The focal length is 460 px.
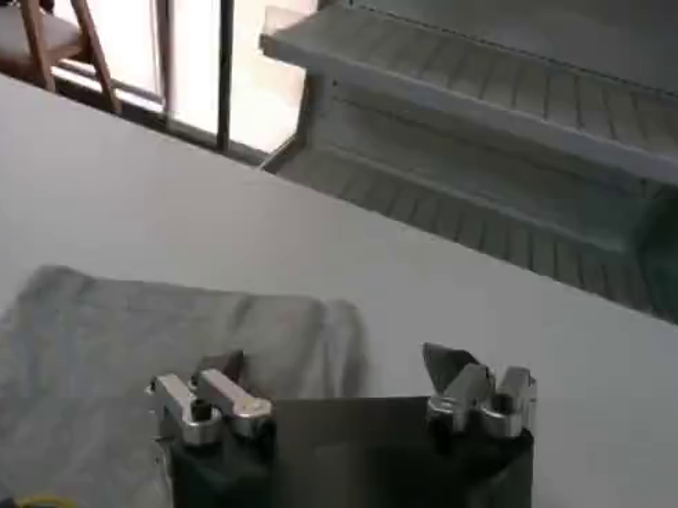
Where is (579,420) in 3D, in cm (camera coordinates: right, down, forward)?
(12.6, 8.7, 24.0)

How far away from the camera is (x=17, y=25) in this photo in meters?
1.394

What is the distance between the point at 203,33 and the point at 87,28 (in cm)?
36.7

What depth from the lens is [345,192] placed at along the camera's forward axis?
1229mm

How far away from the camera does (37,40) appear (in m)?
1.177

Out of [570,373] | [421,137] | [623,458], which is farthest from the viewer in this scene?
[421,137]

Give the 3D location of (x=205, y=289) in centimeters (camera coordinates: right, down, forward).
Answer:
(-7.7, 2.0, 26.2)

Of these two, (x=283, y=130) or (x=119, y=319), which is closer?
(x=119, y=319)

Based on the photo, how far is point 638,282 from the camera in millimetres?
1104

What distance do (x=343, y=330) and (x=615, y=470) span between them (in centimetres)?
15.0

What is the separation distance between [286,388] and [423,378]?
0.073m

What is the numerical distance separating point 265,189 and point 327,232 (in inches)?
2.59

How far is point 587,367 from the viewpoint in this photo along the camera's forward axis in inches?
10.67

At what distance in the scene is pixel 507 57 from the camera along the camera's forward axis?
40.19 inches

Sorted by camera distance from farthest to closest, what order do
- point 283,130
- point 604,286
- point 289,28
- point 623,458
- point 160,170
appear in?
point 283,130 > point 604,286 > point 289,28 > point 160,170 > point 623,458

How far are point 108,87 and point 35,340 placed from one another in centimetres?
158.2

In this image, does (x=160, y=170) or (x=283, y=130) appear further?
(x=283, y=130)

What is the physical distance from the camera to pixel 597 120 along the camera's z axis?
0.819m

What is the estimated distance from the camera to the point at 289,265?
0.291 metres

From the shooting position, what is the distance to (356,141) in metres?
1.291

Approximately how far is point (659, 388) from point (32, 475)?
322mm

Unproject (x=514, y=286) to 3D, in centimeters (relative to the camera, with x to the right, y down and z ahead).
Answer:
(12.1, 2.2, 31.8)

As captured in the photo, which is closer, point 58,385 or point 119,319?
point 58,385
